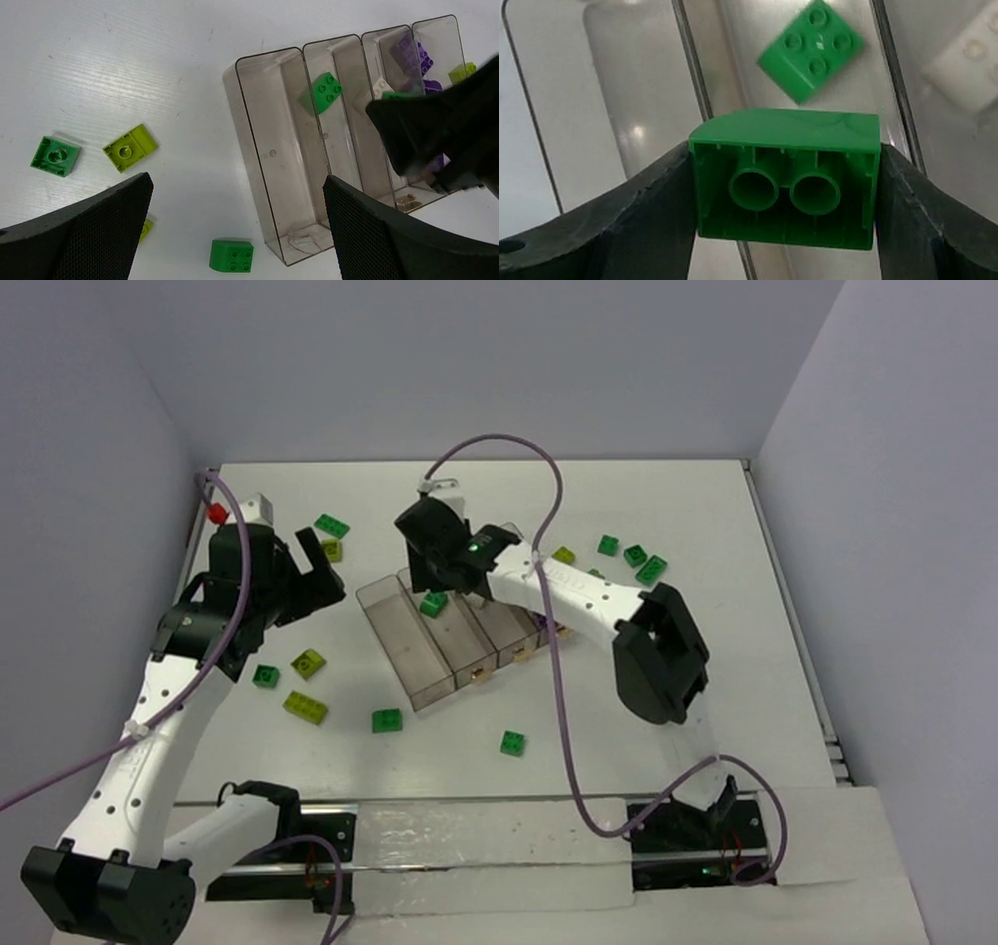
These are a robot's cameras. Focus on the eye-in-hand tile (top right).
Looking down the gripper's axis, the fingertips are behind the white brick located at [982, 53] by 0.084 meters.
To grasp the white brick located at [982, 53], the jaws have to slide right.
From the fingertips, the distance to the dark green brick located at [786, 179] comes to 0.017 meters.
